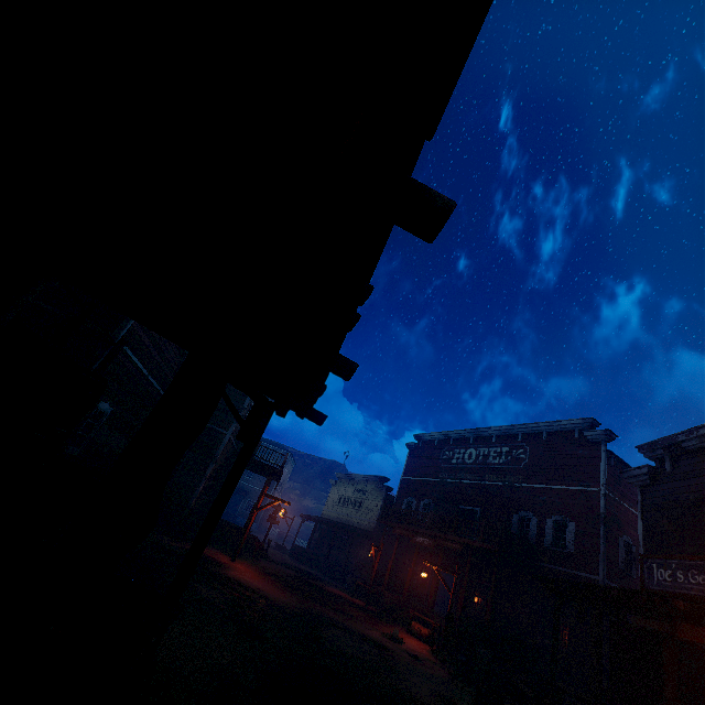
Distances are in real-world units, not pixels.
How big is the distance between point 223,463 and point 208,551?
5.01m

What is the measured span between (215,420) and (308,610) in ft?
33.1

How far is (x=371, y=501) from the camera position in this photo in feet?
105

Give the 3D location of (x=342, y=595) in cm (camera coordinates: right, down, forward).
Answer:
(-59, 1371, 1989)

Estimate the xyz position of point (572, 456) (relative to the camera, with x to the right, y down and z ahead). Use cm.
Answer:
(1229, 582, 1972)

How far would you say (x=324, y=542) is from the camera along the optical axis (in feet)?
113

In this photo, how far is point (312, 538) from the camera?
3372 centimetres

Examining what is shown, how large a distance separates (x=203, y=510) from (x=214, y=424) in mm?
5747

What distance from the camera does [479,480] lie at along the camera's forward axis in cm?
2388

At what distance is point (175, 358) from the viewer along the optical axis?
15320 millimetres

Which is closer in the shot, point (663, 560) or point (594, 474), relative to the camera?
point (663, 560)

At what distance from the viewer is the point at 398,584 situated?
23.1m

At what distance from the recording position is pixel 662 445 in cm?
1195

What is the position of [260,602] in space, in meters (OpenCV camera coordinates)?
(-2.75, 7.45, 10.53)

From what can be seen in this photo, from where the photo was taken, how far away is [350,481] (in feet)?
120

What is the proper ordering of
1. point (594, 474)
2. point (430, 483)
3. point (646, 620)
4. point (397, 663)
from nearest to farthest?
point (646, 620) < point (397, 663) < point (594, 474) < point (430, 483)

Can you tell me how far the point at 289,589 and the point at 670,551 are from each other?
13431 millimetres

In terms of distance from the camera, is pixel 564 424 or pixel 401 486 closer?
pixel 564 424

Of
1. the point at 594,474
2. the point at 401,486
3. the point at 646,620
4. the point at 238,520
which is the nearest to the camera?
the point at 646,620

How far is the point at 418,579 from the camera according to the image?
23.6m

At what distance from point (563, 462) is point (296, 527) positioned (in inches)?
2142

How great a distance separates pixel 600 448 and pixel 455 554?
10804 millimetres

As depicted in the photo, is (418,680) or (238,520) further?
(238,520)
